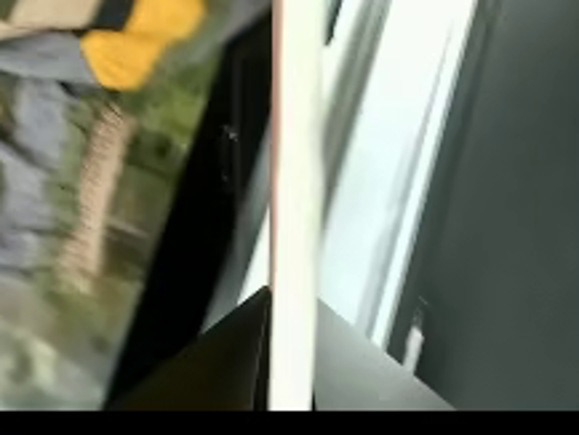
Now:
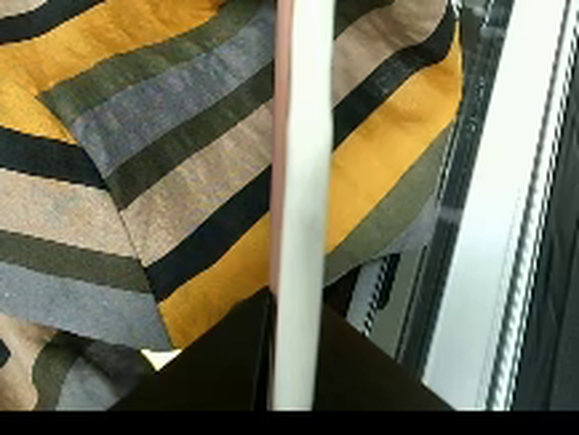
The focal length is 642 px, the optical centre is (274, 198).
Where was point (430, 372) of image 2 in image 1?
[371, 102]
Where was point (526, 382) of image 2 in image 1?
[457, 107]
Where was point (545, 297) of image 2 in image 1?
[480, 31]
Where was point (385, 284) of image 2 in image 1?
[331, 25]
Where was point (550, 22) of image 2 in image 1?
out of view
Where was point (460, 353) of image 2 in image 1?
[399, 86]
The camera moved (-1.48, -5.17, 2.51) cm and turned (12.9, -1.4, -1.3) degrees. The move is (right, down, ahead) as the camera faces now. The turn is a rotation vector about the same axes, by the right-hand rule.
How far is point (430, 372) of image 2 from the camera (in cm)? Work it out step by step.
Same point in image 1: (371, 102)
Lens distortion: small
With the camera's turn undone = (371, 102) rotated by (-12.9, 1.4, 1.3) degrees = (387, 250)
Shift in y = 250 - 372 = -122 px
Pixels from centre = 250 - 198 = 52 px
Depth = (focal length * move down - pixels from centre * move ahead) / shift = (642 * (-5.17) - 52 * 2.51) / (-122) = (-3319.14 - 130.52) / (-122) = -3449.66 / (-122) = 28.3 cm
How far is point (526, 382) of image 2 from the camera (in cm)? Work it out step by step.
Same point in image 1: (457, 107)
Lens distortion: small
With the camera's turn undone = (457, 107) rotated by (-12.9, 1.4, 1.3) degrees = (473, 257)
Shift in y = 257 - 382 = -125 px
Pixels from centre = 257 - 198 = 59 px
Depth = (focal length * move down - pixels from centre * move ahead) / shift = (642 * (-5.17) - 59 * 2.51) / (-125) = (-3319.14 - 148.09) / (-125) = -3467.23 / (-125) = 27.7 cm
